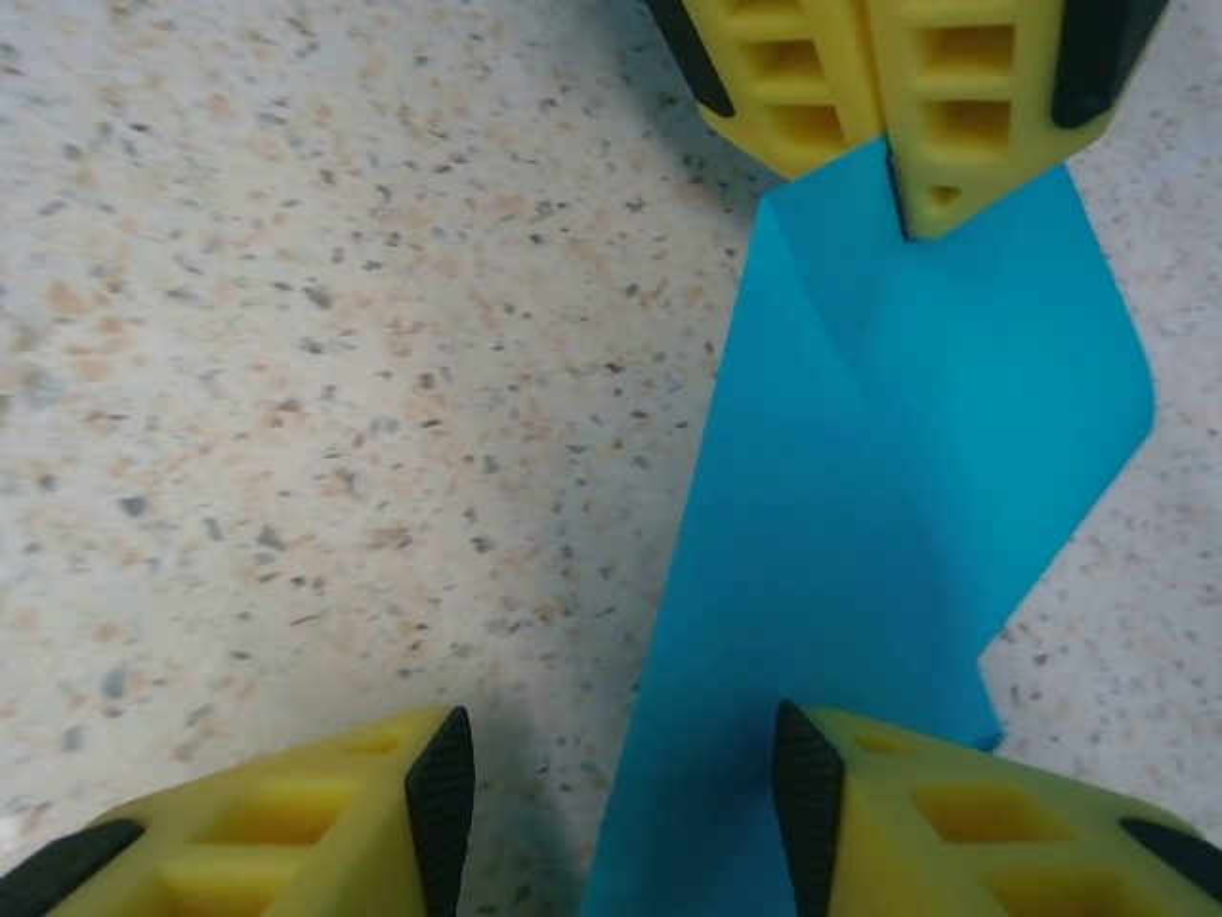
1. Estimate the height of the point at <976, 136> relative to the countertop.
5.3cm.
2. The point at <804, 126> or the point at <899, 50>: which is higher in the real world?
The point at <899, 50>.
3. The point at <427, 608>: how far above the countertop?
0.0cm.
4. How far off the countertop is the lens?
11.6cm.
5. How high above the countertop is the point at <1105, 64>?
7.2cm.
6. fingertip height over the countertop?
2.4cm.
